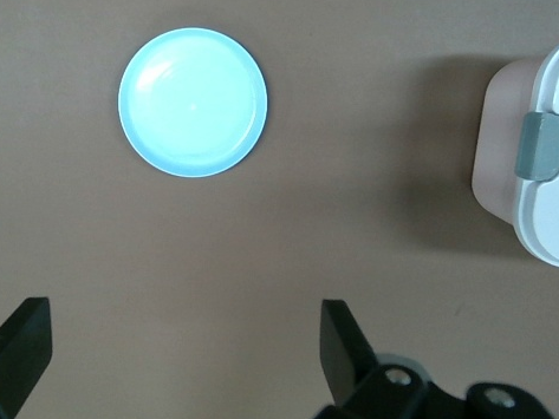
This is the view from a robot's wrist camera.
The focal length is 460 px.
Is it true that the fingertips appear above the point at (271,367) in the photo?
Yes.

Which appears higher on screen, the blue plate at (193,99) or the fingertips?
In the picture, the blue plate at (193,99) appears higher than the fingertips.

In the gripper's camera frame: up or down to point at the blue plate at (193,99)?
The gripper should go up.

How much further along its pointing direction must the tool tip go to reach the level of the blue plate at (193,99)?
430 millimeters along the approach axis.

